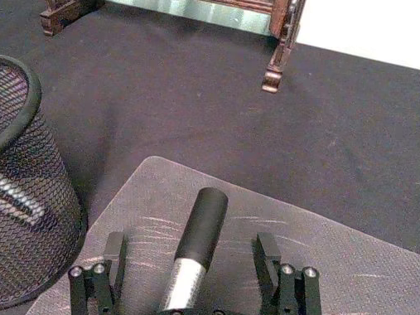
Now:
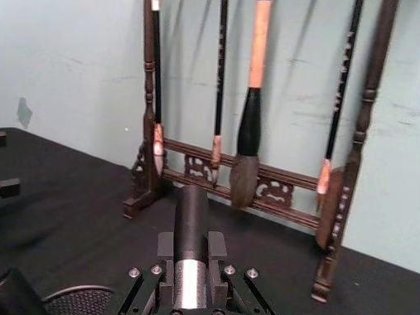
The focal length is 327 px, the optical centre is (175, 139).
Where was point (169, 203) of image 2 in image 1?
[100, 17]
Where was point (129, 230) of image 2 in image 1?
[51, 47]
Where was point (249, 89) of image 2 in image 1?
out of view
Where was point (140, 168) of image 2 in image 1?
out of view
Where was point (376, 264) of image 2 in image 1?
[332, 55]
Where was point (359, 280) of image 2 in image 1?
[314, 70]
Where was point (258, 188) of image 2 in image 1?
out of view
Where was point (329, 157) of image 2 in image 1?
out of view
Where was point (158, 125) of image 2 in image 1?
out of view
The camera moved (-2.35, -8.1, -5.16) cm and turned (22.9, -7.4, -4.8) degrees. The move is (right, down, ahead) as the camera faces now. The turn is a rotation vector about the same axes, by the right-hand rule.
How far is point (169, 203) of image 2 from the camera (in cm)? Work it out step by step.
Same point in image 1: (100, 17)
Lens distortion: small
Without the rotation = (100, 17) rotated by (-22.9, 7.4, 4.8) degrees = (152, 150)
Parallax in y = 150 - 203 = -53 px
Pixels from centre = 150 - 139 = 11 px
Depth = (focal length × move down - pixels from centre × move ahead) / parallax = (327 × (-8.1) - 11 × (-5.16)) / (-53) = (-2648.7 - (-56.76)) / (-53) = -2591.94 / (-53) = 48.9 cm
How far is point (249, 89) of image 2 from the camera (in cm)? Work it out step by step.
Same point in image 1: out of view, so can't triangulate
Depth by eye ≈ 32.6 cm
